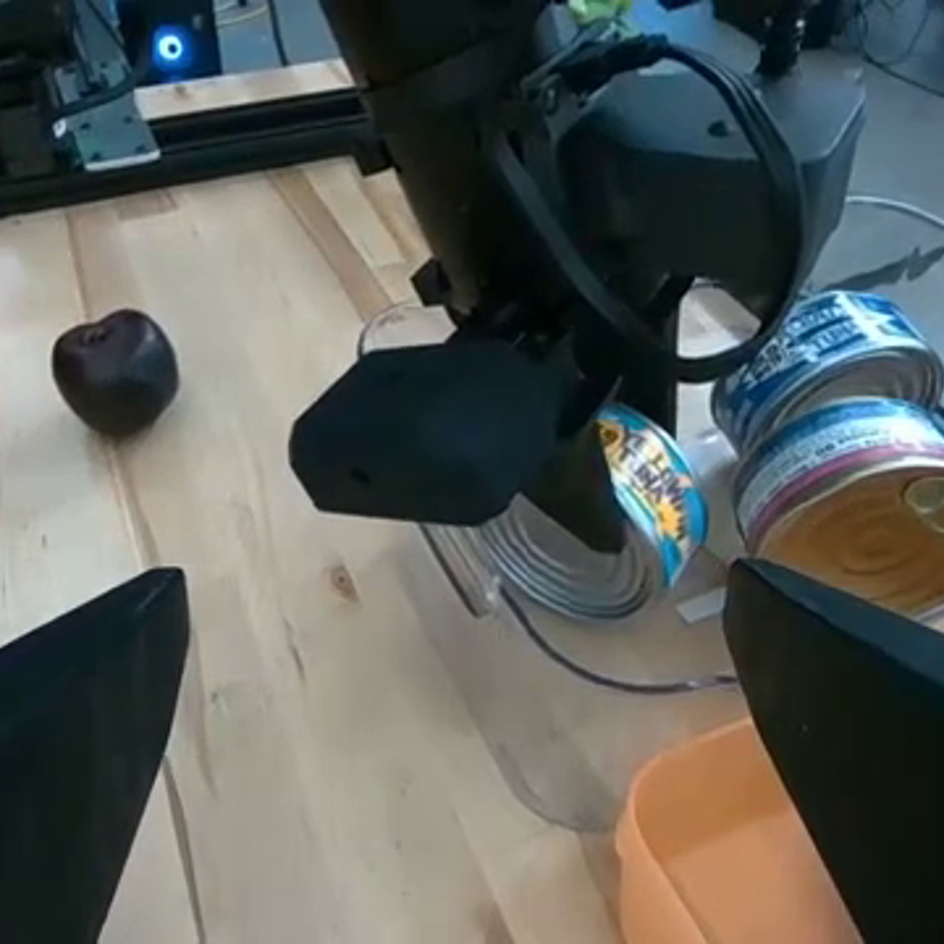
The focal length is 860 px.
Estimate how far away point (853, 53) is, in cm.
310.4
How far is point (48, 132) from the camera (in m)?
0.544
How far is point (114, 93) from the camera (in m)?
0.597
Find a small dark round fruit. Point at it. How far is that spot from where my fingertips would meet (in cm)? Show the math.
Where the fingertips would meet: at (480, 611), depth ≈ 10.9 cm
Small dark round fruit: at (114, 355), depth ≈ 38.2 cm
Forward = object depth - fingertip depth = 38.2 - 10.9 = 27.3 cm
Right of the fingertips ≈ -13.7 cm
Down from the fingertips ≈ -6.8 cm
Distance = √(forward² + right² + down²) = √(27.3² + (-13.7)² + (-6.8)²) = 31.3 cm
